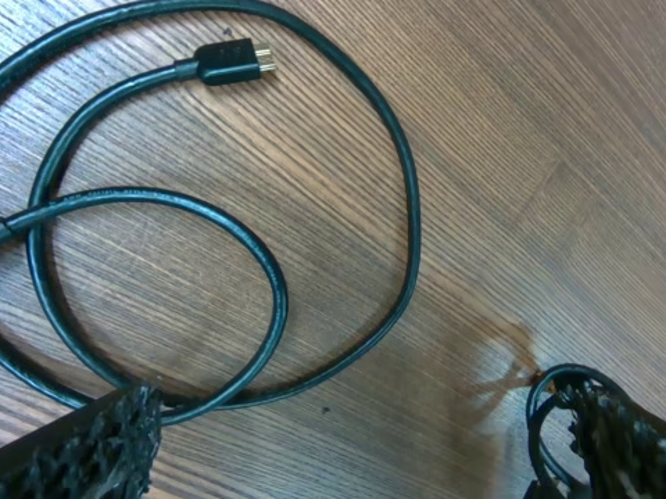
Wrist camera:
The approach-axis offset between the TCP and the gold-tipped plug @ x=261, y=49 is 12.0cm.
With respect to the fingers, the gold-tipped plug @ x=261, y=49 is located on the left.
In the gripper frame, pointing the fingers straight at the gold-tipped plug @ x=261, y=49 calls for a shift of 4.5cm to the left and 6.6cm up.
